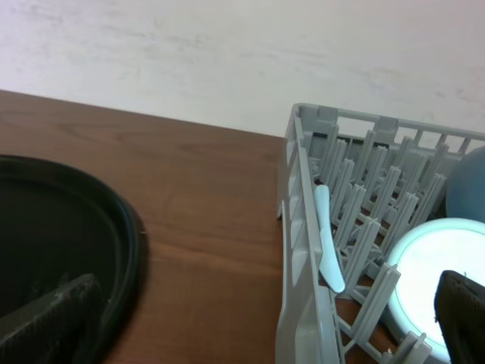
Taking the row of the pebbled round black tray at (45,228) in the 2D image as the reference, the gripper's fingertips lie below it.
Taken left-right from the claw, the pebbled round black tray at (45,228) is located 0.223 m left.
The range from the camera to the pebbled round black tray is 0.324 m.
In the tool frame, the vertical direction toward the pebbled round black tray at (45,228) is down.
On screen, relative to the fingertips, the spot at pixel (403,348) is lower.
